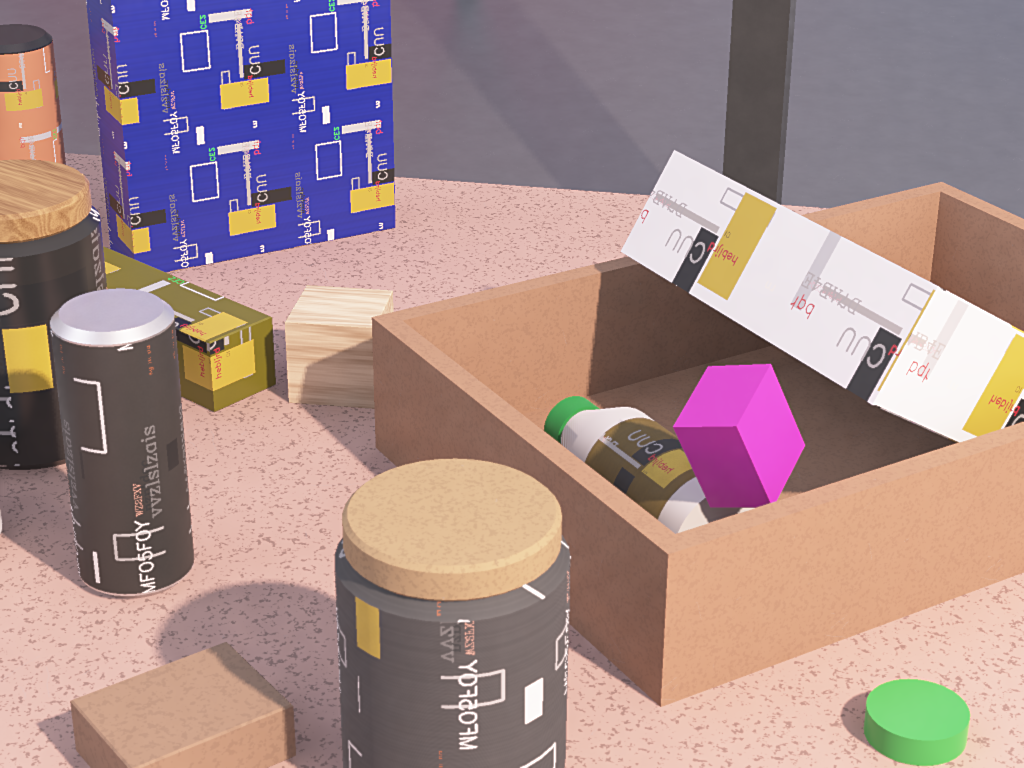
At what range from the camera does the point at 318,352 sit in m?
1.024

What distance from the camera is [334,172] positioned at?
122.5 cm

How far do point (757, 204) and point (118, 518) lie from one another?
1.113 feet

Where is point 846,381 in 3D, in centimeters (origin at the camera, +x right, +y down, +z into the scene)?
(15.0, -0.1, 85.8)

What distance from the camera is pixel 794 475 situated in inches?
38.06

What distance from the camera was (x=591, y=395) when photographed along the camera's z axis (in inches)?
41.11

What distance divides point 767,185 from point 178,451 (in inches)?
70.60

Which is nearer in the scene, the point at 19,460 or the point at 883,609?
the point at 883,609

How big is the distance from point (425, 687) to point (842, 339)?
0.284m

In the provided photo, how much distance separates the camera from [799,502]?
2.627ft

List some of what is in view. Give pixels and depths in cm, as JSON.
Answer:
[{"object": "block", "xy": [739, 436], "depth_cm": 80.6}]

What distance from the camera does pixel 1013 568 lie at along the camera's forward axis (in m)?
0.887

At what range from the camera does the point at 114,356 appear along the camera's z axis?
80.9 centimetres

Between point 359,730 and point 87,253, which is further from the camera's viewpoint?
point 87,253

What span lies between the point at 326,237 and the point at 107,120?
0.526 feet

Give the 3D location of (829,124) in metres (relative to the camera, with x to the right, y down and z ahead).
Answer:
(0.598, -0.489, 3.600)

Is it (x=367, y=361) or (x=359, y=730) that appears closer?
(x=359, y=730)

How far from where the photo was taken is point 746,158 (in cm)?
253.9
